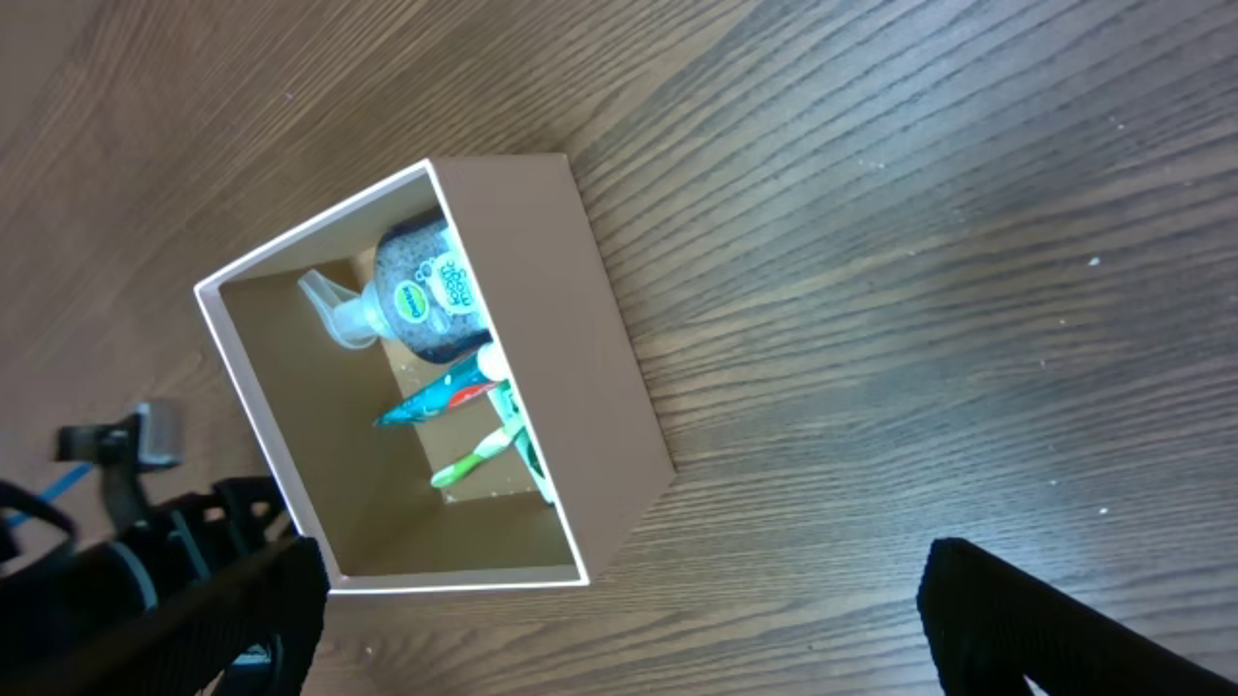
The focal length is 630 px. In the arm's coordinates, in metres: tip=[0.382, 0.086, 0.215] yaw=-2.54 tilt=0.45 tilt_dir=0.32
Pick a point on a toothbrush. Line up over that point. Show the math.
Toothbrush: pixel (496, 441)
Spot straight below the gripper: (823, 289)
Gap right in the picture ≈ -0.178 m
Gap up in the picture ≈ -0.109 m
Picture right, in the arm's axes = (cos(yaw), sin(yaw)) = (cos(-2.54), sin(-2.54)) = (-0.824, -0.566)
Picture up, in the arm's axes = (-sin(yaw), cos(yaw)) = (0.566, -0.824)
Move = gap right * picture right + gap up * picture up = -0.178 * (-0.824, -0.566) + (-0.109) * (0.566, -0.824) = (0.085, 0.191) m
Goal = tip + move = (0.382, 0.086) + (0.085, 0.191) = (0.467, 0.277) m
Length of the move = sqrt(0.085^2 + 0.191^2) = 0.209 m
Lined up before the move (within 0.02 m)? 0.209 >= 0.02, so no
